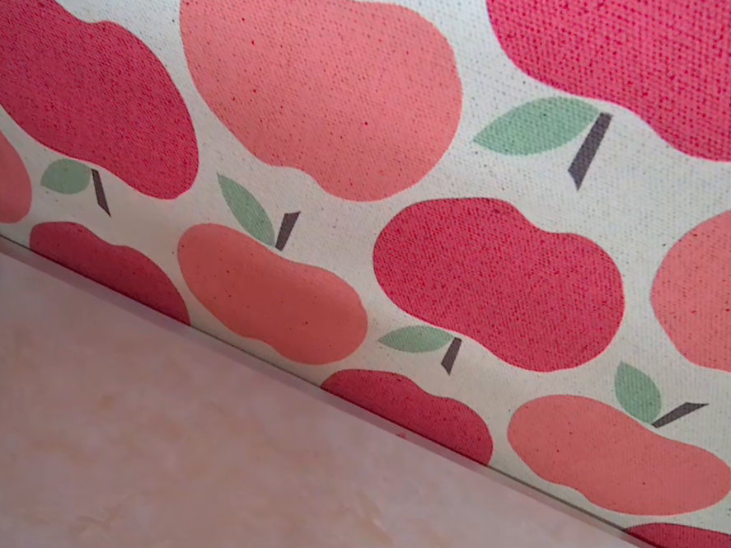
- what is distance of point (221, 384) to the camera
Answer in centimeters.
= 52
- Next, the distance between point (221, 384) and point (327, 128). Answer in centimeters.
= 26
- Is point (171, 97) nearer to the point the photo was taken from than point (437, 419)? Return a boolean.
= true
- Depth of point (391, 500) from the viewer, in centimeters?
= 50
